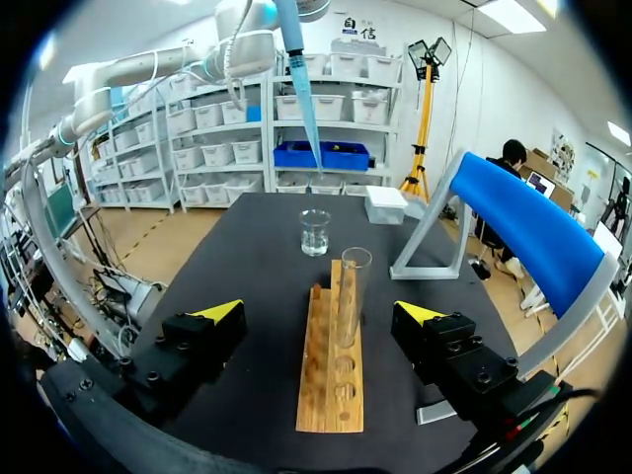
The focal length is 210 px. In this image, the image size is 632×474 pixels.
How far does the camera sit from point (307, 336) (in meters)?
0.274

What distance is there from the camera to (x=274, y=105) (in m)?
1.595

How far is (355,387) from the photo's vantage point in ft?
0.507

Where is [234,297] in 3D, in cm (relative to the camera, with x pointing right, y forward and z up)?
(-15.7, 34.6, -12.3)

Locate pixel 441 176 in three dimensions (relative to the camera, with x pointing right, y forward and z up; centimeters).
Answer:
(151.5, 221.6, 67.8)

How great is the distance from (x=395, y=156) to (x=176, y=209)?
262.3cm

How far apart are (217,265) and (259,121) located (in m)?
1.645

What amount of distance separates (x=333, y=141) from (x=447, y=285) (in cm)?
214.5

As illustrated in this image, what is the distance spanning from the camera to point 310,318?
29.2 cm

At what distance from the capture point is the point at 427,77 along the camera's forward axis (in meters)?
1.179

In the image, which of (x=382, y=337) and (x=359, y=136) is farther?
(x=359, y=136)

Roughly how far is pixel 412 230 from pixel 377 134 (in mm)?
1917

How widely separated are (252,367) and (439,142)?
2625mm

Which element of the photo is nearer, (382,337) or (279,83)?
(382,337)

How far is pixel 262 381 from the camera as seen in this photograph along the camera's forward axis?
8.70 inches

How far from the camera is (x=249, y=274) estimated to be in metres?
0.400

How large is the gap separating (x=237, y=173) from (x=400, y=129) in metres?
1.810

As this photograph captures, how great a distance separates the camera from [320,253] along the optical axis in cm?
45.3

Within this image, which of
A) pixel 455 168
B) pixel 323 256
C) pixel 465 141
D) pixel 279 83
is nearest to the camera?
pixel 455 168

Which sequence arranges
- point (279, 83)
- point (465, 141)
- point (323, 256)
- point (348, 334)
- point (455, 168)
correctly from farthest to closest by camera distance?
1. point (465, 141)
2. point (279, 83)
3. point (323, 256)
4. point (455, 168)
5. point (348, 334)

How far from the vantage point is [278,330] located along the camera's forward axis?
0.298m

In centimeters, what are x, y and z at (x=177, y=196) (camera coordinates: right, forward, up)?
(-186.9, 224.0, 45.4)

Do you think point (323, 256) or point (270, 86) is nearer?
point (323, 256)
